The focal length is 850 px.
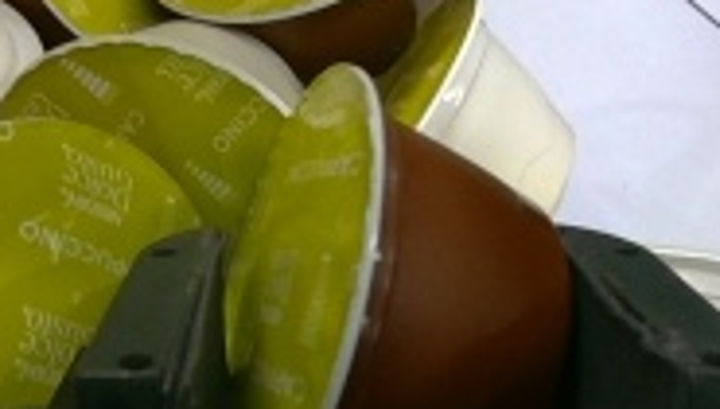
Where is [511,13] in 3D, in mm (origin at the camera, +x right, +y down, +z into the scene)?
(72, -91, 413)

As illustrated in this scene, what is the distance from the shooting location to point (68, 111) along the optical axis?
11.4cm

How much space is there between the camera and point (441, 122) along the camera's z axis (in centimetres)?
11.9

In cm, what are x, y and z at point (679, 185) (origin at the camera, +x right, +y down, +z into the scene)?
(12.3, -0.7, 33.4)

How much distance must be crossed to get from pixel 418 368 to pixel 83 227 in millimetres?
46

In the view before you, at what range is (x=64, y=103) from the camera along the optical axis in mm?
114

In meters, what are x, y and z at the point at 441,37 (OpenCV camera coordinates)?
(0.012, -0.026, 0.132)

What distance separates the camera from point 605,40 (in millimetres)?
401

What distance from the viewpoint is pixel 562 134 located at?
0.13 m

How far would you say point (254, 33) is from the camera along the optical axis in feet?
0.42

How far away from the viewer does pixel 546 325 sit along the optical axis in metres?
0.09

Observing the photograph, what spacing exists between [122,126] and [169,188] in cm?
1.6

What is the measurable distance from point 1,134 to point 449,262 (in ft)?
0.19

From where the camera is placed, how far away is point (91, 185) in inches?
4.14

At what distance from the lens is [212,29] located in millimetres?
129
